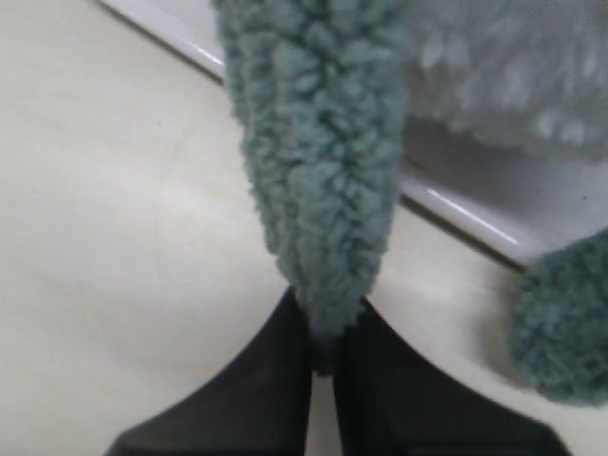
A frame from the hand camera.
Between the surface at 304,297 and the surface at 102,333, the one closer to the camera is the surface at 304,297.
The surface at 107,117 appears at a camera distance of 15 centimetres.
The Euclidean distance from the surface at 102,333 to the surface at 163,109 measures 7 centimetres.
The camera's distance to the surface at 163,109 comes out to 14 centimetres.
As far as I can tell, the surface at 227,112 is 14 centimetres from the camera.
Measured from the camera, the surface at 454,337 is 13 centimetres away.
